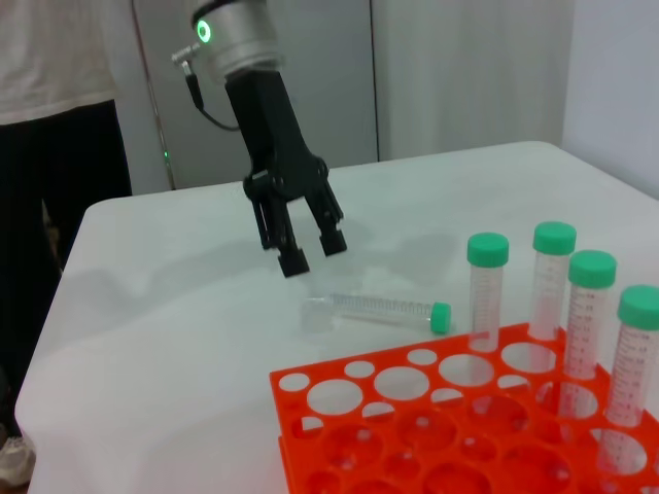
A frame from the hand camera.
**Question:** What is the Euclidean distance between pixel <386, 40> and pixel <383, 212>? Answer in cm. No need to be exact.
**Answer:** About 121 cm apart.

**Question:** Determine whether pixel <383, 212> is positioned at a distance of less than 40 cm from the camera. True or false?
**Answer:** False.

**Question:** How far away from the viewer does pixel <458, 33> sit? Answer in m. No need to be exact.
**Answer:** 1.29 m, roughly.

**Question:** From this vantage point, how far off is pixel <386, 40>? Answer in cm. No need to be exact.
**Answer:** 178 cm.

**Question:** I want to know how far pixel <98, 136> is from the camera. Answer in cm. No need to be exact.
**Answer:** 132 cm, roughly.

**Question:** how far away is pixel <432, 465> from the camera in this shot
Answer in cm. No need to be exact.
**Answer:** Close to 30 cm.

